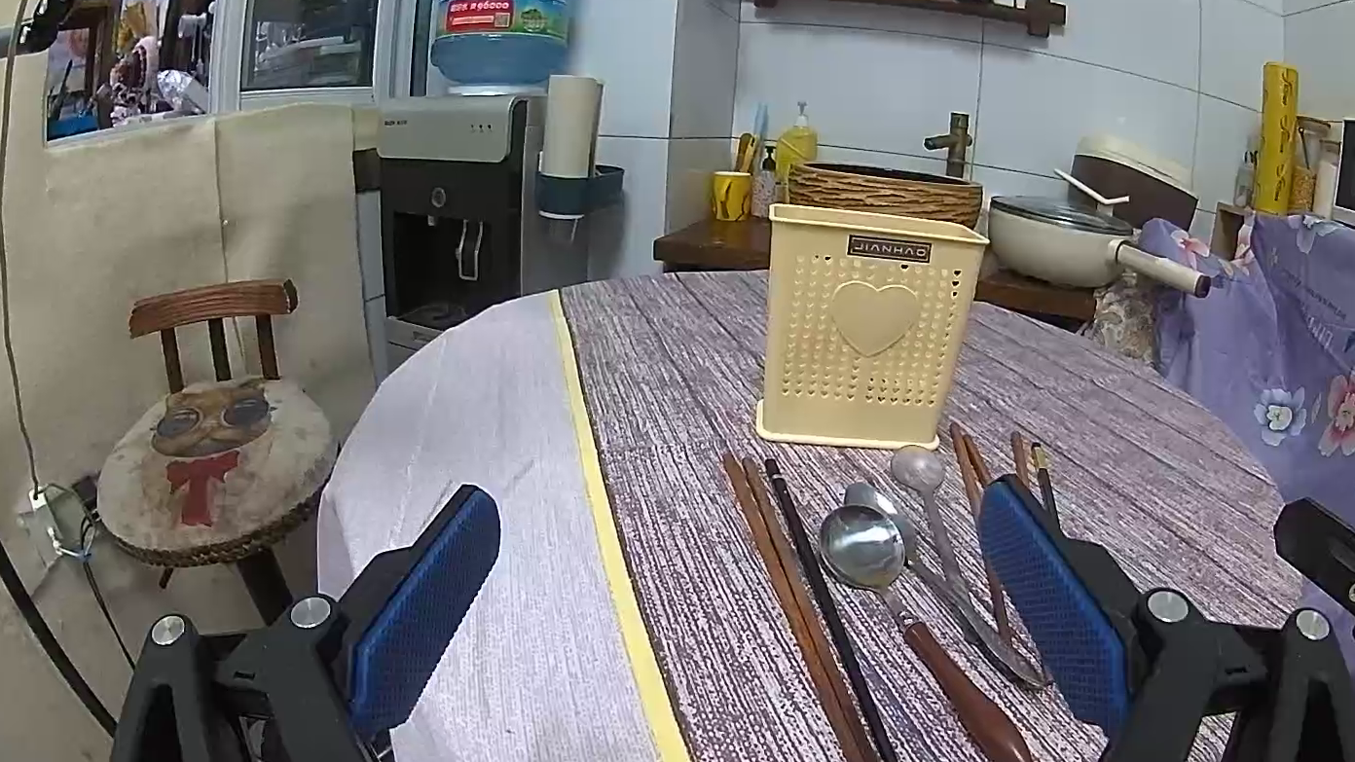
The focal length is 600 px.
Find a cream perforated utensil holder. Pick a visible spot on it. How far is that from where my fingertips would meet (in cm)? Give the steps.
Where the fingertips would meet: at (736, 469), depth ≈ 13.1 cm
Cream perforated utensil holder: at (870, 333), depth ≈ 37.6 cm
Forward = object depth - fingertip depth = 37.6 - 13.1 = 24.5 cm
Right of the fingertips ≈ 8.5 cm
Down from the fingertips ≈ -2.2 cm
Straight-line distance = √(forward² + right² + down²) = √(24.5² + 8.5² + (-2.2)²) = 26.0 cm
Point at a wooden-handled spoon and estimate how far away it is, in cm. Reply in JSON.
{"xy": [922, 635], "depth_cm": 23.0}
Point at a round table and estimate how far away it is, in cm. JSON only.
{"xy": [698, 635], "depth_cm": 23.4}
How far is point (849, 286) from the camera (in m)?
0.367
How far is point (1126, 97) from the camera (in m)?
1.144
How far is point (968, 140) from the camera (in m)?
1.225
